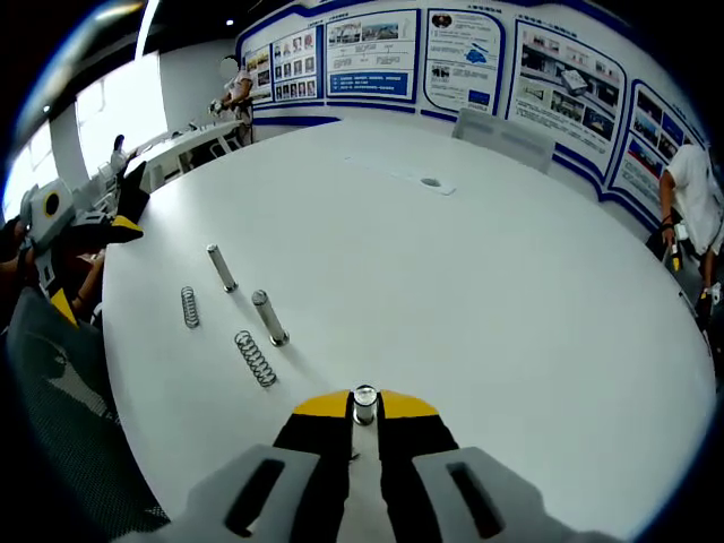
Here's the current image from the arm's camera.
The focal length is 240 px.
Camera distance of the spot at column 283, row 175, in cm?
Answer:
44.3 centimetres
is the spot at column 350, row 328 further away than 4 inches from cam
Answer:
yes
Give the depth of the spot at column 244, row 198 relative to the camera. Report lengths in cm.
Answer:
37.8 centimetres
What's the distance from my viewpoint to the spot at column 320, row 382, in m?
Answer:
0.168 metres
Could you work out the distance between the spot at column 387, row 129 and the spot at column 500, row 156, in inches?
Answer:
17.7 inches
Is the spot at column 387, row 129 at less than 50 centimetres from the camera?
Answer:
no
